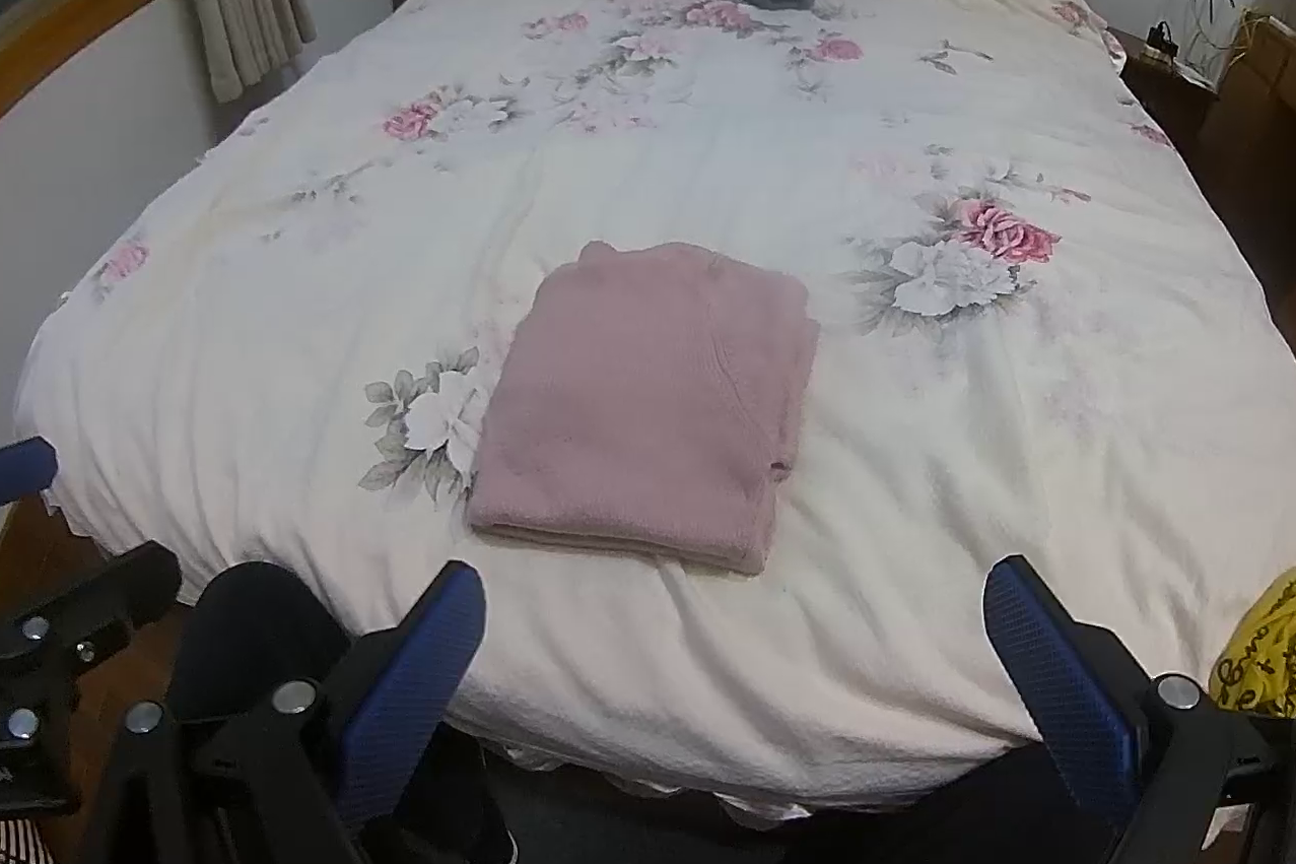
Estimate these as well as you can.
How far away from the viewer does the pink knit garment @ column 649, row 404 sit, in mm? The camera is separated from the pink knit garment @ column 649, row 404 by 480 millimeters.
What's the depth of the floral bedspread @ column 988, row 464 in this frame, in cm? The estimated depth of the floral bedspread @ column 988, row 464 from the camera is 44.6 centimeters.
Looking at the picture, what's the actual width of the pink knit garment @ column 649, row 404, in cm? The pink knit garment @ column 649, row 404 measures 24.8 centimeters across.
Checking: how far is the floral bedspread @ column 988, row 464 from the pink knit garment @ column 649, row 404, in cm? The Euclidean distance from the floral bedspread @ column 988, row 464 to the pink knit garment @ column 649, row 404 measures 26.7 centimeters.
